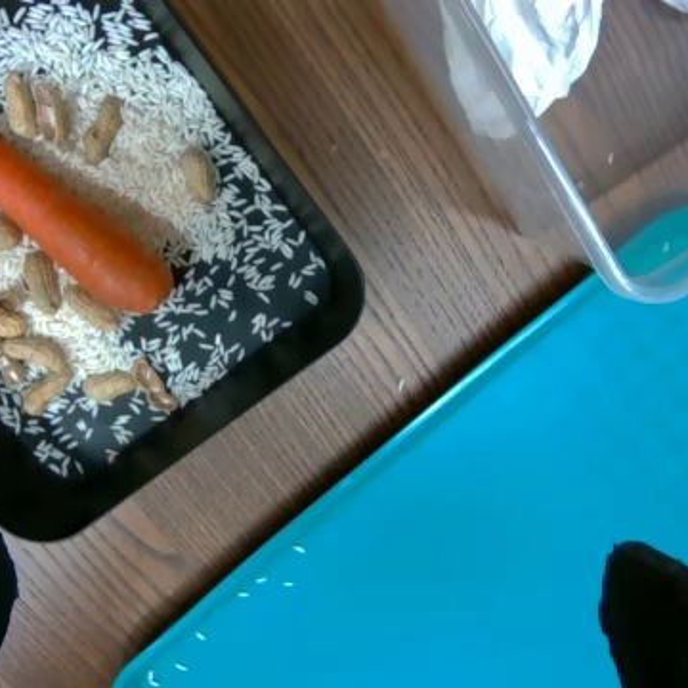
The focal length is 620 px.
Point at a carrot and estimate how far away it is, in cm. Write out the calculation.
Position in the image: (81, 236)
Edges: (6, 212), (45, 170)
Size in pixels = sqrt((45 - 6)**2 + (212 - 170)**2) = 57 px
True size ~ 2.3 cm
Depth = focal length * true size / size in pixels = 620 * 2.3 / 57 = 25.0 cm
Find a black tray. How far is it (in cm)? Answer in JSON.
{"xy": [43, 505], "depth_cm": 28.4}
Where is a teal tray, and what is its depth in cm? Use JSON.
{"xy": [687, 427], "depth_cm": 31.0}
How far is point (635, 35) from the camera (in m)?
0.266
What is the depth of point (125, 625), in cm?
32.5
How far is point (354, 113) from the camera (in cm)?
26.8
